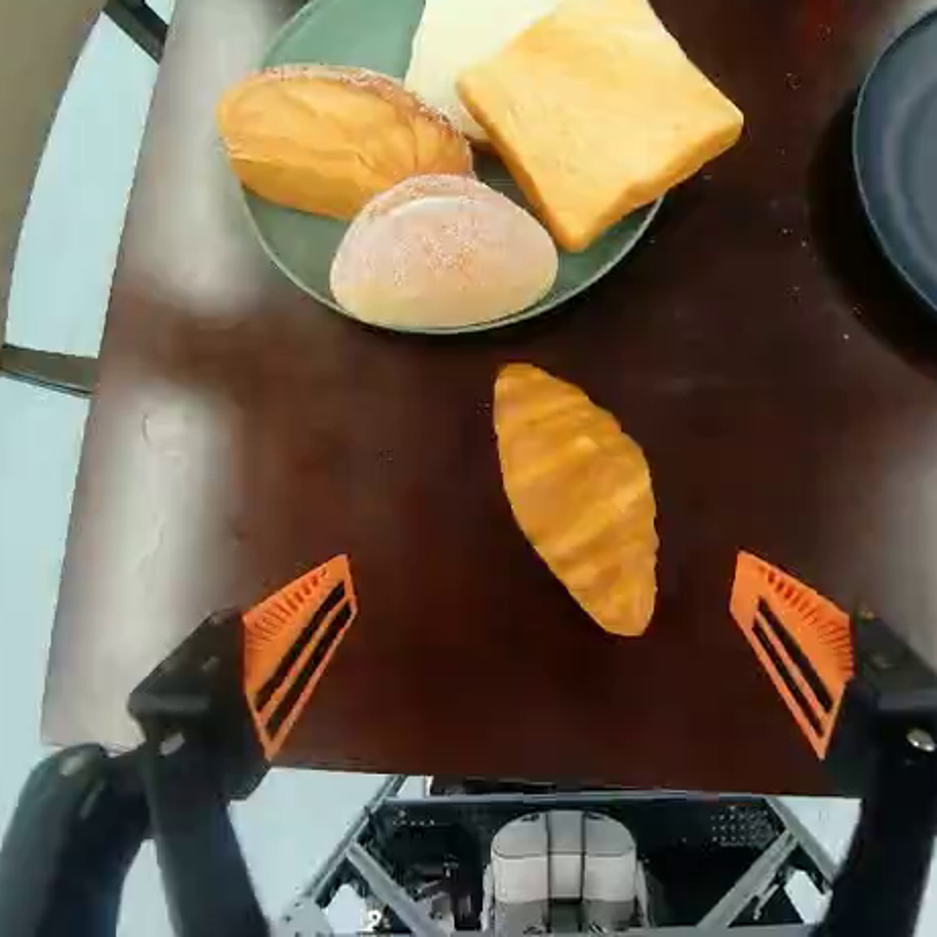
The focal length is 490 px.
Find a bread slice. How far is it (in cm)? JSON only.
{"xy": [593, 106], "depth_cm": 25.0}
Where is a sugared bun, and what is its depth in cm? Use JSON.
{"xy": [438, 253], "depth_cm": 21.7}
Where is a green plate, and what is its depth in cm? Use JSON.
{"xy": [363, 21], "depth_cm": 30.0}
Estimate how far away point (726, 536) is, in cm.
25.3
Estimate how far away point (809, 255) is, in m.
0.275
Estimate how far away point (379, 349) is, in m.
0.278
